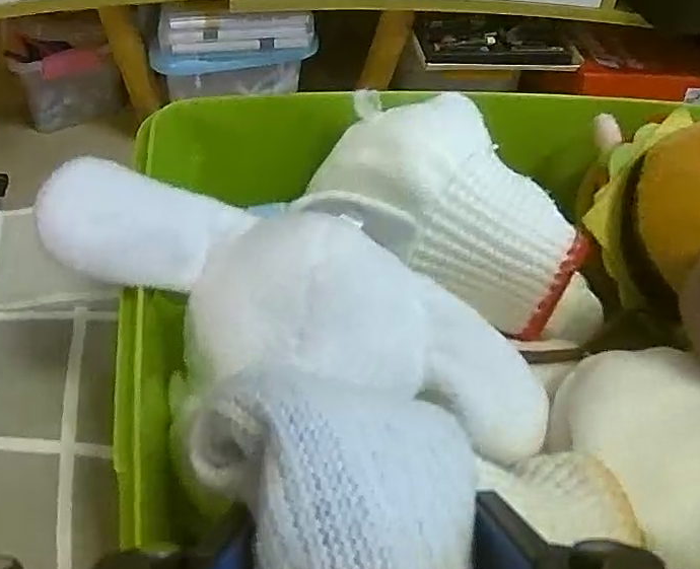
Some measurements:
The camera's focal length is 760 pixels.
Query: Could you estimate how much farther the white rabbit toy at x=320, y=311 is from the camera than the pale blue knitted plush at x=350, y=504? Report lengths in inches.
Result: Approx. 2.3 inches.
Query: Could you estimate how much farther point x=296, y=74 is from the camera than the bright green bin at x=132, y=413? Report lengths in inches.
Result: Approx. 25.1 inches.
Query: Could you estimate how much farther point x=442, y=141 is from the camera than point x=404, y=551? Report lengths in inches.
Result: Approx. 4.6 inches.
